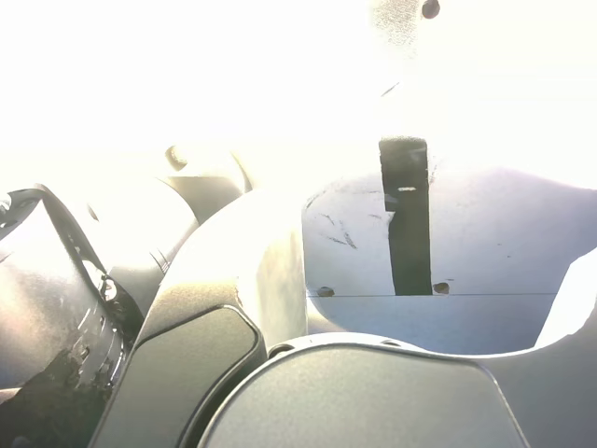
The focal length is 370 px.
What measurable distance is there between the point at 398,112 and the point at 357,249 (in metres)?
0.076

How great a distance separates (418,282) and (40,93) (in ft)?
0.720

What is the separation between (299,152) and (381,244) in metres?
0.065

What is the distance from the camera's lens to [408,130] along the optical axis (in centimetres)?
15.6

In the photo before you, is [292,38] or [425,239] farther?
[425,239]

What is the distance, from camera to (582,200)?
159 mm

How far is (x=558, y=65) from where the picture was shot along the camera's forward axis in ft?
0.436

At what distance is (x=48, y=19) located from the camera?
0.158 m

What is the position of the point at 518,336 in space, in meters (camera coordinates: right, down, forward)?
(0.130, 0.066, 0.212)

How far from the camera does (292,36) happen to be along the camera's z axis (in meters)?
0.145

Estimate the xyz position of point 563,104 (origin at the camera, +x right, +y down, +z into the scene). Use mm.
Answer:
(104, -47, 139)

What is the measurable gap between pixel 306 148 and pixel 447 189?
0.223 feet

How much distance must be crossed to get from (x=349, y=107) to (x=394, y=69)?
0.023 m

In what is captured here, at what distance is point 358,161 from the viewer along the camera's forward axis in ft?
0.554

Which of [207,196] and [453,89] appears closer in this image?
[453,89]

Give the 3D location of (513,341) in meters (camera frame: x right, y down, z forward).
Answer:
(0.129, 0.069, 0.214)

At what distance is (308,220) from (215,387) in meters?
0.138

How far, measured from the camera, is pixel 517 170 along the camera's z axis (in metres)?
0.157

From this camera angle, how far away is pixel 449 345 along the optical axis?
0.227 metres

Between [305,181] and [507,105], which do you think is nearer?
[507,105]

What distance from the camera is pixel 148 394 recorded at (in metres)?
0.061
